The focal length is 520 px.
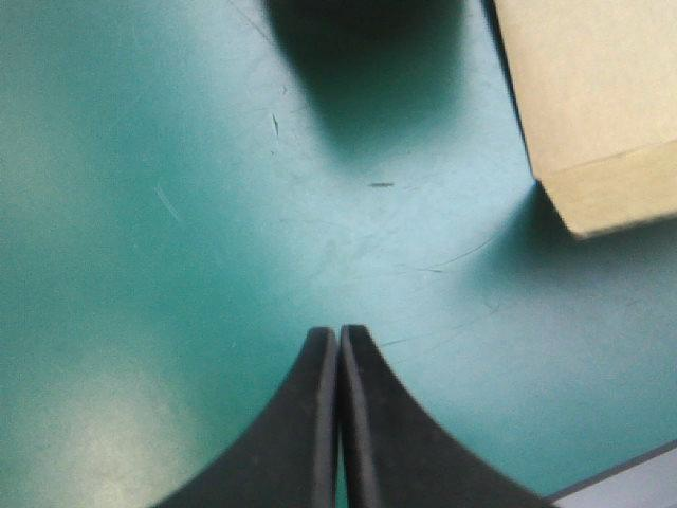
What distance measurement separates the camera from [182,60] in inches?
8.97

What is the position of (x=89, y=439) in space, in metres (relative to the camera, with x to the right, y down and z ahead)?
(-0.089, 0.077, 0.192)

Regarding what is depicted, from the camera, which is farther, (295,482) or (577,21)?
(577,21)

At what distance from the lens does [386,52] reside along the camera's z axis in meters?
0.231

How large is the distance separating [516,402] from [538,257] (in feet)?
0.188

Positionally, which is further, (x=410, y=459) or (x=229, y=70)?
(x=229, y=70)

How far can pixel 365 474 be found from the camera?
0.065 meters

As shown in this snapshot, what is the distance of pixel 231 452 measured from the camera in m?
0.071

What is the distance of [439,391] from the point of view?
19.9 cm

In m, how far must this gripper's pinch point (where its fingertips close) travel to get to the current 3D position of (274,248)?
0.097

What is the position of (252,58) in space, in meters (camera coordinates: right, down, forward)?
(-0.036, -0.074, 0.229)

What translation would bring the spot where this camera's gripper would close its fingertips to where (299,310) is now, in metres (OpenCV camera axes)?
(-0.015, 0.001, 0.085)

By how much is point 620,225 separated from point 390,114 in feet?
0.343

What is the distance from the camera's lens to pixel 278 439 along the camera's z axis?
0.074 metres

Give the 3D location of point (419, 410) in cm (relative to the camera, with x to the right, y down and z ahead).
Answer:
(1.3, 2.8, 8.2)

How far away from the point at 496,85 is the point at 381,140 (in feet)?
0.187

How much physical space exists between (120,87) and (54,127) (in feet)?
0.103

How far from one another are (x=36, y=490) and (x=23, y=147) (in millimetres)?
132

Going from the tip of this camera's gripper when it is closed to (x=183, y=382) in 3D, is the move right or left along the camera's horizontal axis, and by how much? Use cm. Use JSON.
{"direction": "left", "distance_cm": 5.8}

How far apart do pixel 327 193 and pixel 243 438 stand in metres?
0.148

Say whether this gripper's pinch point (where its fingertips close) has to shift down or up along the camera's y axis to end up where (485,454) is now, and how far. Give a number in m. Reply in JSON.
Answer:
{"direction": "down", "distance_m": 0.052}

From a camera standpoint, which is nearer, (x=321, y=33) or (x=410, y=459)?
(x=410, y=459)

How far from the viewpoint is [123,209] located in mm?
212

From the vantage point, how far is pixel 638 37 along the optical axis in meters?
0.236

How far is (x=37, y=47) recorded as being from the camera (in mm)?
227
